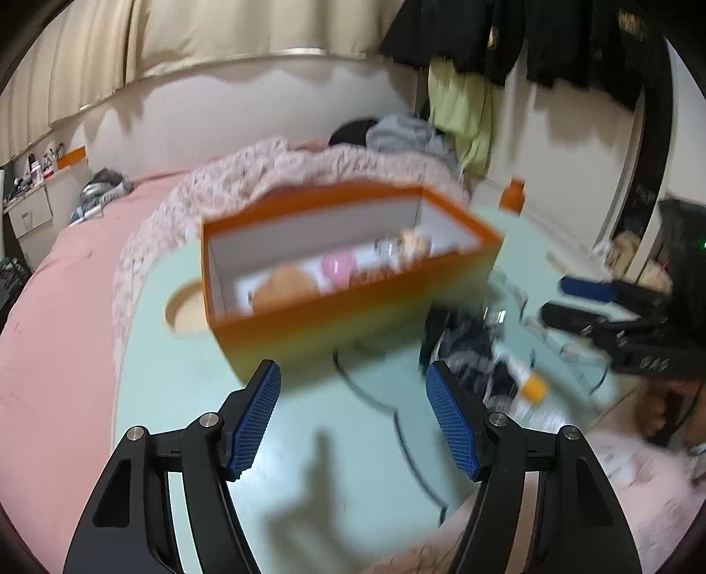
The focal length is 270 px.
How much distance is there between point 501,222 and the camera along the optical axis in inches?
15.42

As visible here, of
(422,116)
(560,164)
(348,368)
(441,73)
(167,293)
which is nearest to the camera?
(348,368)

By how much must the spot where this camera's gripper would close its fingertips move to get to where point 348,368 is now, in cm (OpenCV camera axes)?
(-0.2, 1.8, 6.2)

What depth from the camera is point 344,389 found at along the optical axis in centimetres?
17.9

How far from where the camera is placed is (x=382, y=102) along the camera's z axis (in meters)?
1.177

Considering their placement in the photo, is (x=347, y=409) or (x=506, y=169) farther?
(x=506, y=169)

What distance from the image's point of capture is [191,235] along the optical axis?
56.4 cm

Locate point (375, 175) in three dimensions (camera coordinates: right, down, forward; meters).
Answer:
(0.087, -0.421, 0.894)

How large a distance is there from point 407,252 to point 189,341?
0.720 ft

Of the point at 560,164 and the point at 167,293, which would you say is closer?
the point at 167,293

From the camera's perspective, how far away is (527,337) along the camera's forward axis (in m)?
0.217

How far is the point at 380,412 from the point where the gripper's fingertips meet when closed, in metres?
0.060

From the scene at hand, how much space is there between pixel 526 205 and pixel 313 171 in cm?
72.0

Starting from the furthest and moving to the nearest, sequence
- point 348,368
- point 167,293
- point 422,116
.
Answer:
point 422,116 → point 167,293 → point 348,368

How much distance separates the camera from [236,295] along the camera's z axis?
233 millimetres

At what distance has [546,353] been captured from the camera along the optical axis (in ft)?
0.663

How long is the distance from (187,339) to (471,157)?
3.520 ft

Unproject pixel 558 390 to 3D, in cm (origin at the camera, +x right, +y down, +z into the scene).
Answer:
(17.9, 8.2, 17.2)

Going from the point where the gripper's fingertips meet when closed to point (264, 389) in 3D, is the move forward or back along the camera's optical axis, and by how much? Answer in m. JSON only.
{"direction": "back", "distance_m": 0.038}

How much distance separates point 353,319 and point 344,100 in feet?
4.534

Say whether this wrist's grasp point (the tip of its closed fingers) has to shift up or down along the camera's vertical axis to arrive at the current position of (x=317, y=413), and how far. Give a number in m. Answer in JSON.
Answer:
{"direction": "down", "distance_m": 0.042}

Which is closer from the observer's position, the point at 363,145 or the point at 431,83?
the point at 431,83

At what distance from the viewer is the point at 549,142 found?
58.7 centimetres

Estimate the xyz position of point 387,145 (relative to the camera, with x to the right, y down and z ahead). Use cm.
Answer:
(16.5, -68.0, 109.1)

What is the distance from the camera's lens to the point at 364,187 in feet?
0.865

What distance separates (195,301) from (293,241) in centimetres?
12.0

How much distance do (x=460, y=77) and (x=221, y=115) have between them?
3.535 ft
